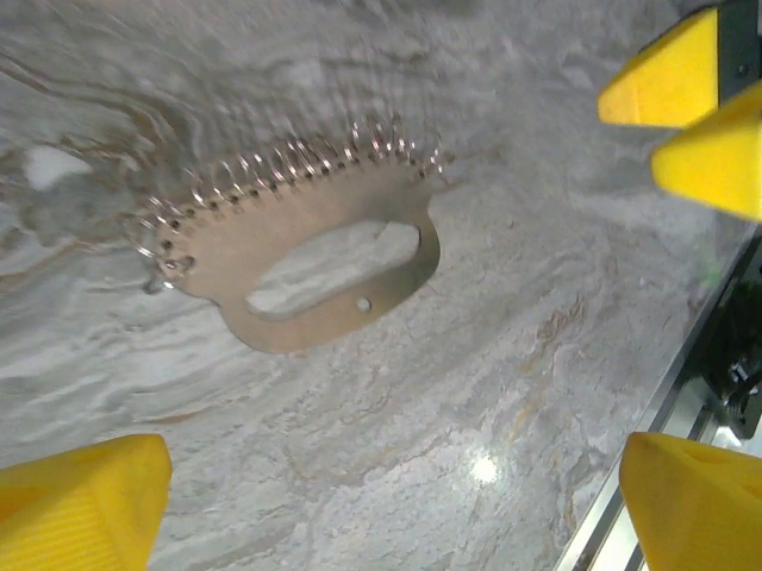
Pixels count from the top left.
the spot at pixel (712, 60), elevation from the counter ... 4.4 inches
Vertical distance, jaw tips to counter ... 4.6 inches
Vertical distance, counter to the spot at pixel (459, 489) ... 0.0 inches
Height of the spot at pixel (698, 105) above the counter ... 3.8 inches
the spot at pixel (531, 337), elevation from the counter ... 0.0 inches
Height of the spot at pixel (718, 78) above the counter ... 4.3 inches
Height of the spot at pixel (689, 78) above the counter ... 4.0 inches
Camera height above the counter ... 8.1 inches
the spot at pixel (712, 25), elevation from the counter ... 4.7 inches
